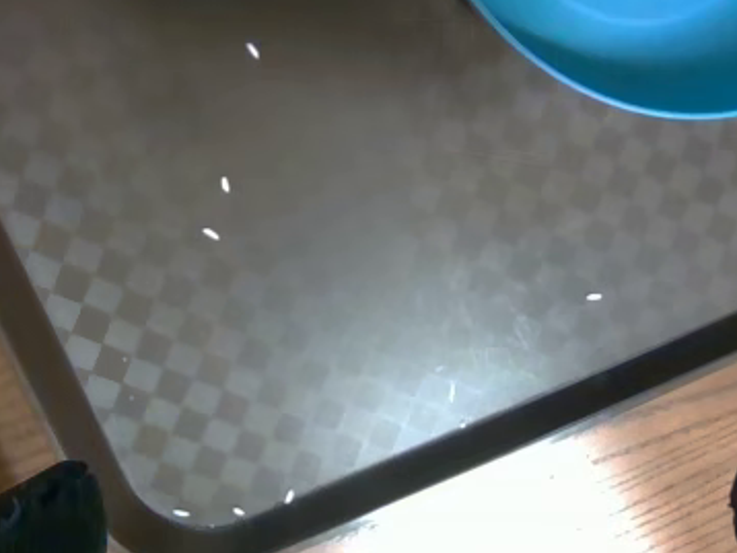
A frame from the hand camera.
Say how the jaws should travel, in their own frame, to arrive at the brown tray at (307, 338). left by 4.4 cm; down by 7.8 cm; forward by 16.1 cm
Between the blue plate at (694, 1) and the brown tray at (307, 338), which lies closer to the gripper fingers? the brown tray
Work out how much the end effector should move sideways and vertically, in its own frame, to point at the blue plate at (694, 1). right by 11.6 cm; up by 4.7 cm
